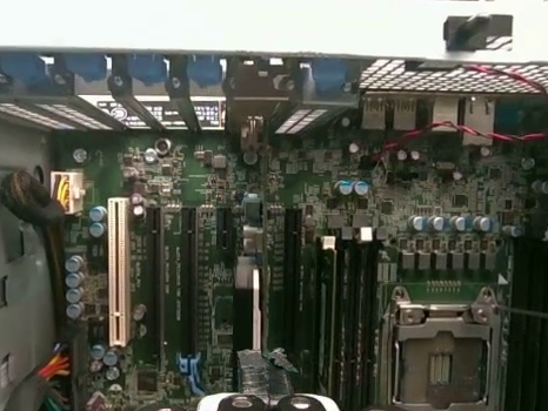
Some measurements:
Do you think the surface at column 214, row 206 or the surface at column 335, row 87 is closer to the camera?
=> surface at column 335, row 87
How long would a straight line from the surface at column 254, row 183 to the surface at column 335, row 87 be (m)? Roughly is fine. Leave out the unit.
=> 0.12
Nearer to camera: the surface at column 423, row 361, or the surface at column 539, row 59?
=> surface at column 539, row 59
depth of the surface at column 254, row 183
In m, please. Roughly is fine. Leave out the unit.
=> 0.28
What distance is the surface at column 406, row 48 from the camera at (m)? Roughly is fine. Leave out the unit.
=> 0.13
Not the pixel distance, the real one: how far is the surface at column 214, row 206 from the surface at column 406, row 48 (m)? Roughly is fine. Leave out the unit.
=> 0.17
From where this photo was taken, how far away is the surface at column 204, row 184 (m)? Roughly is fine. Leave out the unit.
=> 0.27
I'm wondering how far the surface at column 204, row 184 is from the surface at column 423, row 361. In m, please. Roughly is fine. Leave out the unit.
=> 0.17
